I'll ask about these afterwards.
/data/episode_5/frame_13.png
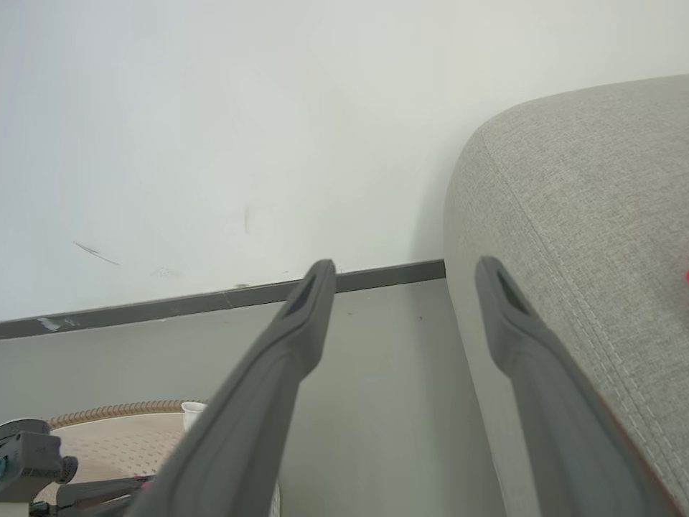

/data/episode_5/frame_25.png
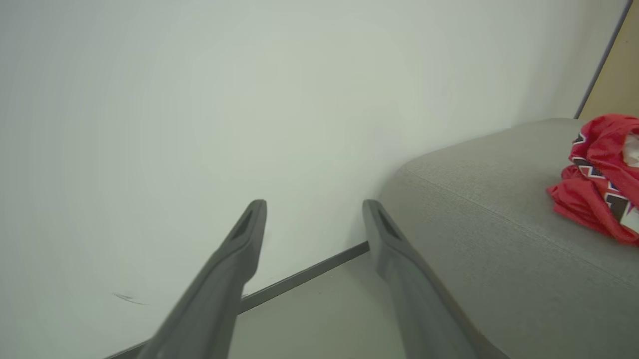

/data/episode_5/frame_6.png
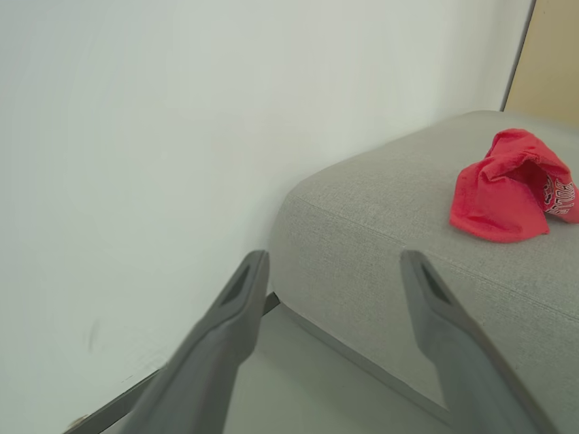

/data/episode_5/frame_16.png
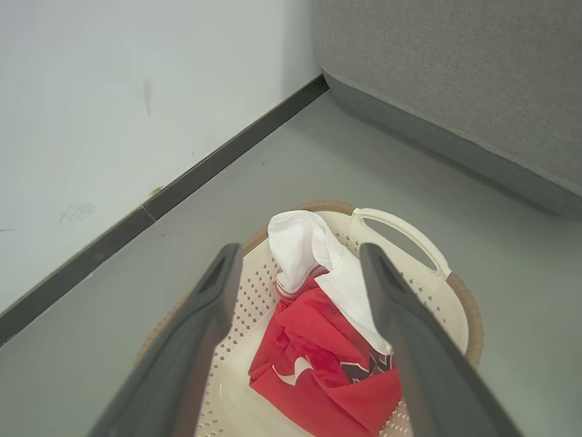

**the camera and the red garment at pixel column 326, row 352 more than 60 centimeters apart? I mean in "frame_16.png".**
No

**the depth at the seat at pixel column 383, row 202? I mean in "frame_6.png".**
The seat at pixel column 383, row 202 sits about 50.3 centimeters away.

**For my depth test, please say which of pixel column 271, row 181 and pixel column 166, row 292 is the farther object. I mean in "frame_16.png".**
That would be pixel column 271, row 181.

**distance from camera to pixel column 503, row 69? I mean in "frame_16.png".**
Somewhere near 31.7 centimeters.

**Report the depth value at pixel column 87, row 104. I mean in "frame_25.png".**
Looks like 28.1 centimeters.

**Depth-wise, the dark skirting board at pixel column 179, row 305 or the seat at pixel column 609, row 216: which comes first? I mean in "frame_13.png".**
The seat sits closer.

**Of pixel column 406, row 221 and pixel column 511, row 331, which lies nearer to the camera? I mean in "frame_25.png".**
Pixel column 511, row 331 is closer to the camera.

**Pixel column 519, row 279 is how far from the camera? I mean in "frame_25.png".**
It's about 37.5 centimeters away.

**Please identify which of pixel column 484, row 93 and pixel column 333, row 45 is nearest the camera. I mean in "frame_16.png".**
Pixel column 484, row 93 is nearer the lens.

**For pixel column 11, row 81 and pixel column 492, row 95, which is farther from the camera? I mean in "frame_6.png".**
Pixel column 492, row 95, I'd say.

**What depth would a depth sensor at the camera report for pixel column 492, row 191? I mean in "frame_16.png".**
The depth is 50.4 centimeters.

